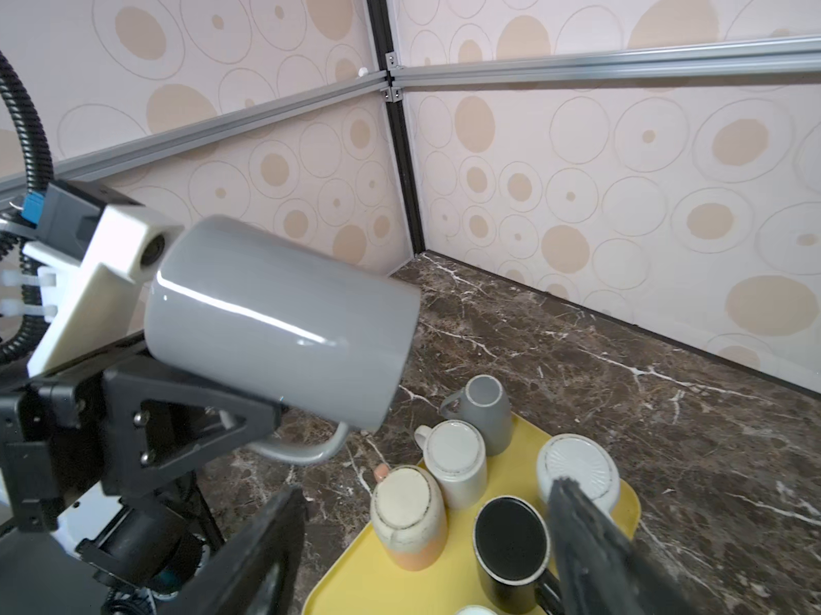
Relative to the gripper's fingertips, the more distant of the upright black mug located at (511,537) and the small grey mug located at (485,405) is the small grey mug.
Between the yellow tray located at (351,580) and the large grey mug located at (277,324), the one closer to the gripper's fingertips is the large grey mug.
